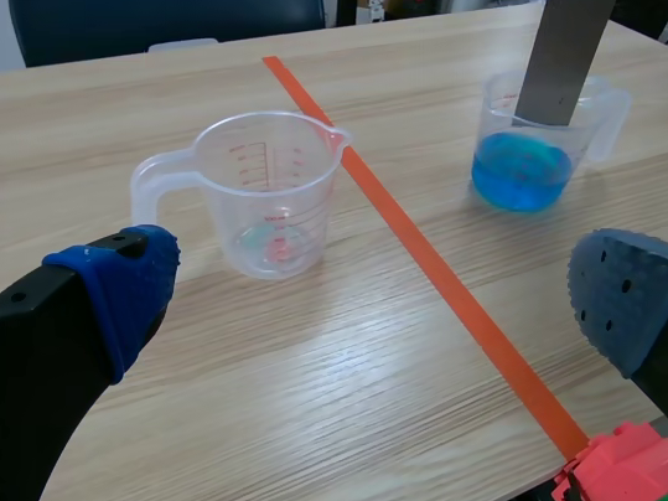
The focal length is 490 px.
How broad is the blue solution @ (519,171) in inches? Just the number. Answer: 2.9
